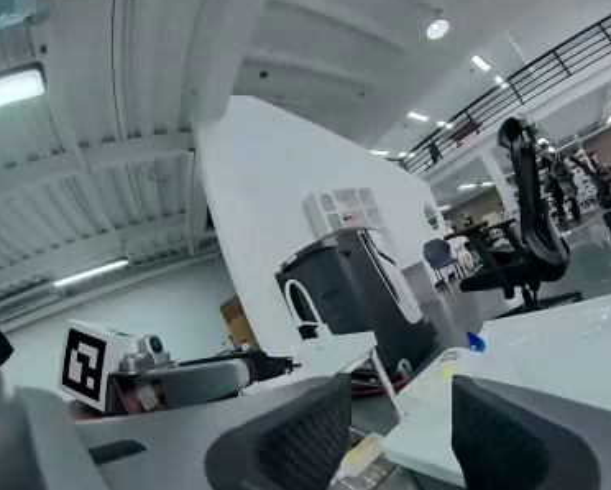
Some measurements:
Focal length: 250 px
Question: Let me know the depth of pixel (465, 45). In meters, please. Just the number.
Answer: 3.915

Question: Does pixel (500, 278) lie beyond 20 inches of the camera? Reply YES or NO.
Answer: YES

